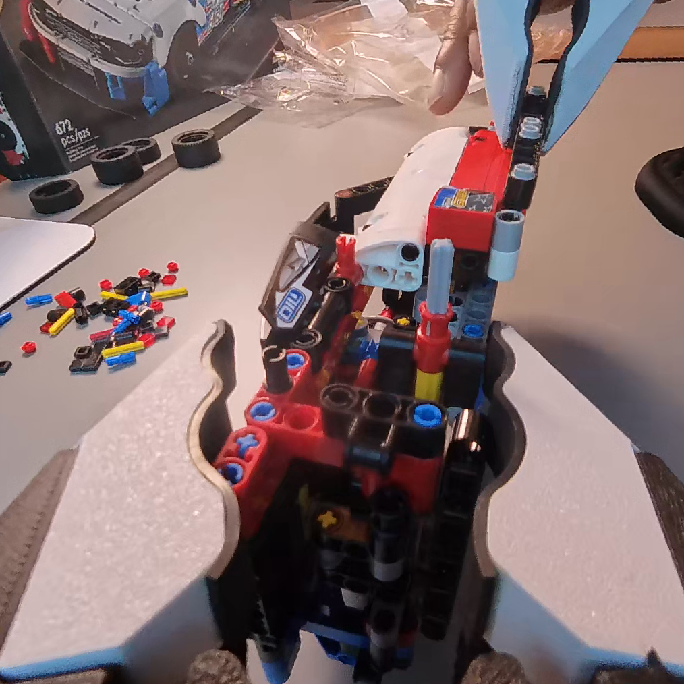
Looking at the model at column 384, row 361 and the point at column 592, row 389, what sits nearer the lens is the model at column 384, row 361.
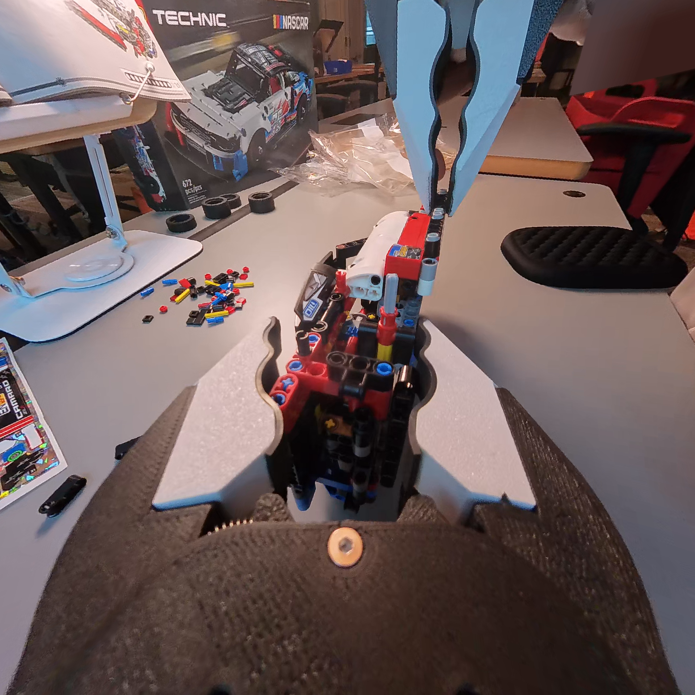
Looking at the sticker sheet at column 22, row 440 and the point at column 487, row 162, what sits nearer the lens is the sticker sheet at column 22, row 440.
